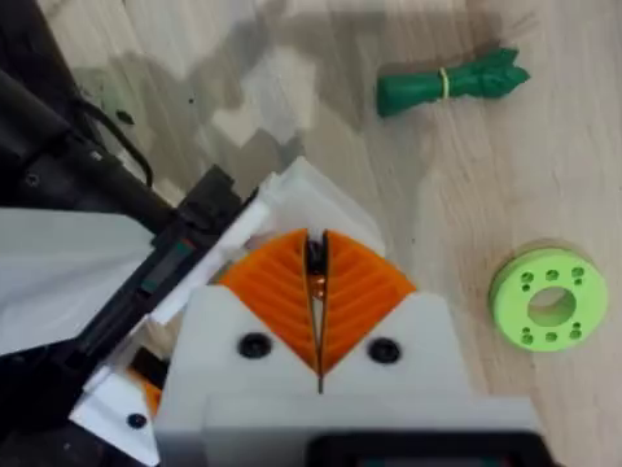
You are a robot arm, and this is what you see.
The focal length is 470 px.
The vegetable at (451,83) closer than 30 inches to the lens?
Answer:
yes
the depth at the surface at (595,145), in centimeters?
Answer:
35.7 centimeters
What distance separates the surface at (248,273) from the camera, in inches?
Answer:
6.2 inches
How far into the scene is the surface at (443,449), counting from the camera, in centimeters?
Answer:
9.1 centimeters
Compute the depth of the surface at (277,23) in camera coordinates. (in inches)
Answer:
13.1 inches
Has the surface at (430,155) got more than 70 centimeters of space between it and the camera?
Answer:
no
